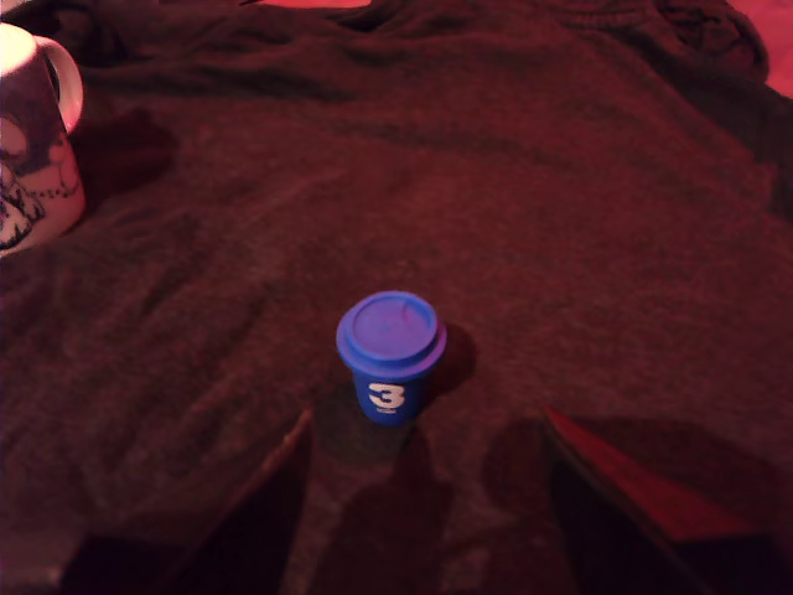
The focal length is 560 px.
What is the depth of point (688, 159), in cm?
32.5
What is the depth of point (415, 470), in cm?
19.0
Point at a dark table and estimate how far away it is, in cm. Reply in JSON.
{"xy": [521, 186], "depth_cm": 31.1}
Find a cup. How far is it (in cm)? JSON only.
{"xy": [31, 136], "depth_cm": 24.2}
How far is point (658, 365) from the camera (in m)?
0.225
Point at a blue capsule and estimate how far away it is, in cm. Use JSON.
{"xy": [390, 355], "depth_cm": 17.1}
